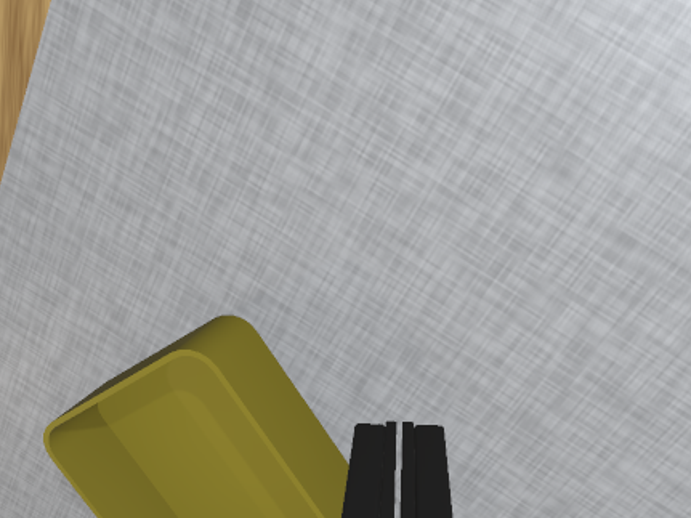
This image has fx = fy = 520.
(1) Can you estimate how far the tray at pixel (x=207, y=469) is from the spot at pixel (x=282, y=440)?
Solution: 6.2 centimetres
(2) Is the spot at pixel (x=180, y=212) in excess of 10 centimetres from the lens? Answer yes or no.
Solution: Yes
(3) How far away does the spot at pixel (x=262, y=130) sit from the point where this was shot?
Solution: 18.4 centimetres
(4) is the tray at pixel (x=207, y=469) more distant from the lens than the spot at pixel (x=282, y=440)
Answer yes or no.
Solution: Yes
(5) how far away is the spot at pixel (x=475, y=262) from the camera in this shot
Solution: 17.6 centimetres
